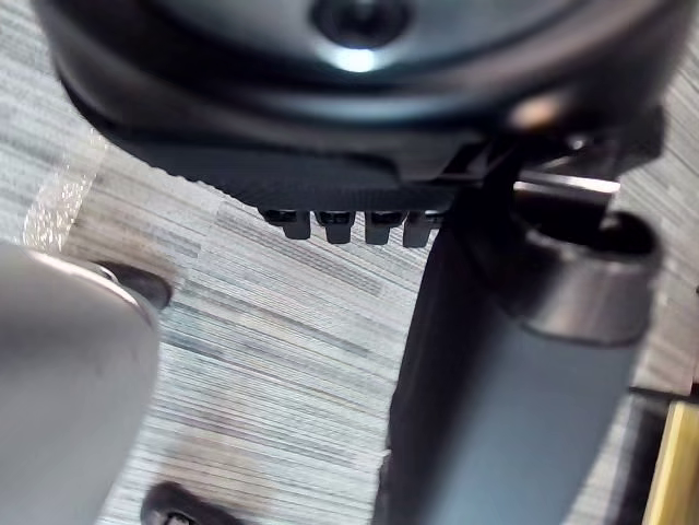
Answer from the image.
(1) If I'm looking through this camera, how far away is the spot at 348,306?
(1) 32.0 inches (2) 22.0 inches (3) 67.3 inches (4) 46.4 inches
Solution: (2) 22.0 inches
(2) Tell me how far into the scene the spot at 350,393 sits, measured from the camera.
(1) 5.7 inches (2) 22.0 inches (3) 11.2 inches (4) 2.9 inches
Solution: (2) 22.0 inches
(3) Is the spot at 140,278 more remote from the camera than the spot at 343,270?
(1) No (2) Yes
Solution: (1) No
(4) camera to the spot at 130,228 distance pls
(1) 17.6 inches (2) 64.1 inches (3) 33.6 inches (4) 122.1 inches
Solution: (1) 17.6 inches
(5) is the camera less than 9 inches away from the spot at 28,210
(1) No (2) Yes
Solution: (1) No
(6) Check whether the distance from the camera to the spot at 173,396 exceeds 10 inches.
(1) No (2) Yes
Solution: (2) Yes
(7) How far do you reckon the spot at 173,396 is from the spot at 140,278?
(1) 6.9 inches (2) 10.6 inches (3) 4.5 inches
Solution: (1) 6.9 inches
